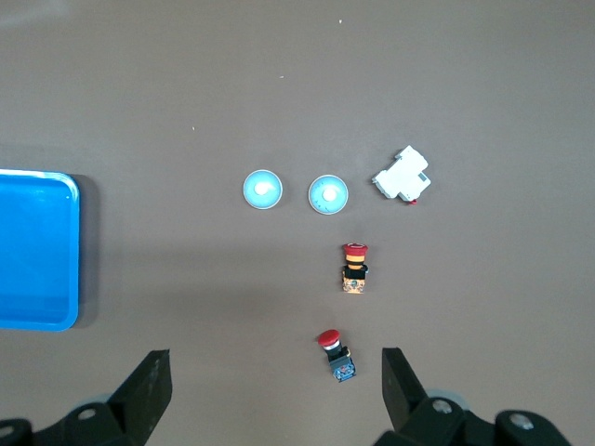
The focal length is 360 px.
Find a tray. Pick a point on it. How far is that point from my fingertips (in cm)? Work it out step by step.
Where the fingertips would meet: pixel (275, 355), depth ≈ 16.4 cm
Tray: pixel (40, 206), depth ≈ 60.2 cm
Ahead = object depth − fingertip depth = 60.2 − 16.4 = 43.8 cm
Right of the fingertips ≈ -42.7 cm
Down from the fingertips ≈ -9.0 cm
Straight-line distance = √(ahead² + right² + down²) = √(43.8² + (-42.7)² + (-9.0)²) = 61.8 cm
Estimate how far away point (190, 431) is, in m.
0.631
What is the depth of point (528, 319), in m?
0.599
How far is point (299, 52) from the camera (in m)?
0.577
